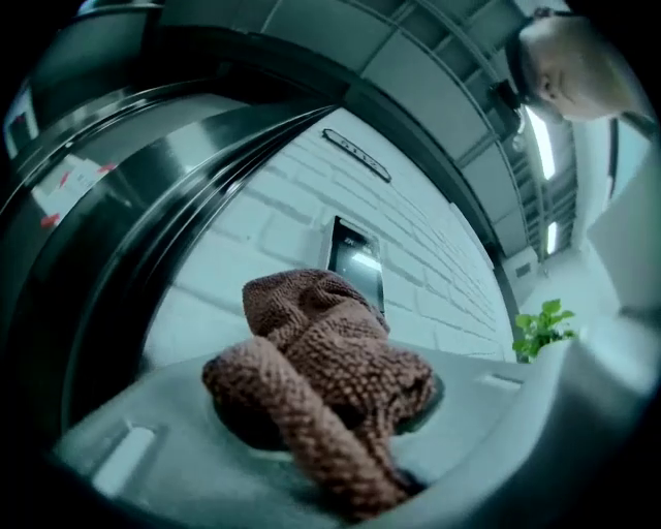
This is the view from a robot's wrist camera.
Along the camera's depth axis, how much farther is the surface at x=444, y=313 than the surface at x=394, y=305, in meters?
0.083 meters
The surface at x=444, y=312 is how far from the camera, in meters?
0.291 meters
How much more distant from the viewpoint is the surface at x=261, y=274 than the surface at x=201, y=290, in meters?
0.033 meters
